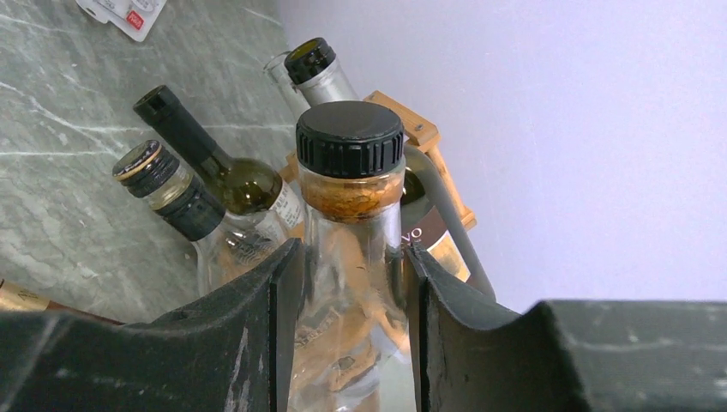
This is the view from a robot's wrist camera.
The image puts pixel (9, 174) at a depth of 10 inches.
Pixel (486, 57) and pixel (0, 260) are 19 inches apart.
Measured from the camera, the farther of pixel (0, 260) and pixel (226, 288) is pixel (0, 260).
The camera is separated from pixel (590, 131) by 17 inches.
